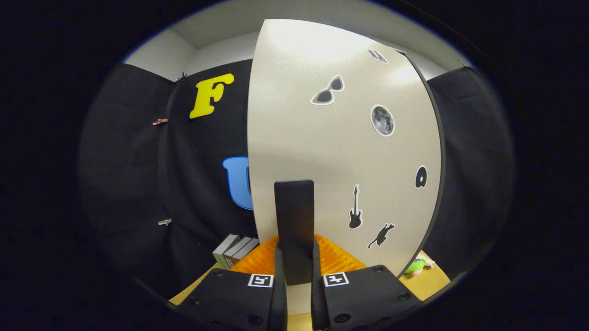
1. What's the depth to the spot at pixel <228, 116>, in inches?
Close to 27 inches.
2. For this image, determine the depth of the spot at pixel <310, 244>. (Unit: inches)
It's about 5 inches away.
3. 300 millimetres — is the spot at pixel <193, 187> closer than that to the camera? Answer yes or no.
No
